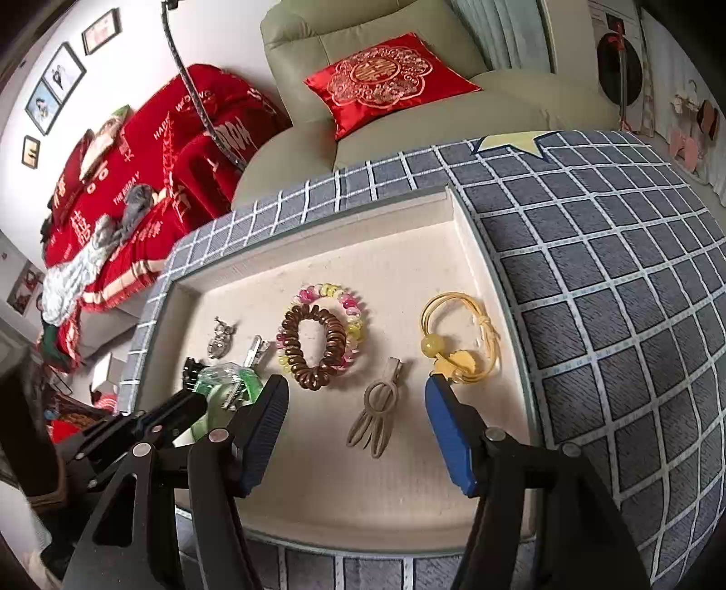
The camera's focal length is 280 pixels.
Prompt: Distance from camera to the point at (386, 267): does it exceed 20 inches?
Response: No.

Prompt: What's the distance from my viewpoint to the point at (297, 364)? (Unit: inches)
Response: 6.3

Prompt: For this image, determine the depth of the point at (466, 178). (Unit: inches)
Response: 8.8

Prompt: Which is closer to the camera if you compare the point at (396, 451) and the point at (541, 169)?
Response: point at (396, 451)

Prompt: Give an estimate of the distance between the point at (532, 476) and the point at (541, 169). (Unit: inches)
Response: 10.2

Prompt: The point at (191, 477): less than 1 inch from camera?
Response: No.

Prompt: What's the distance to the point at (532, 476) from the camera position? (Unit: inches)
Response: 2.4

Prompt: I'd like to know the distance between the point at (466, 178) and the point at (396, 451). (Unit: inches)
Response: 9.1

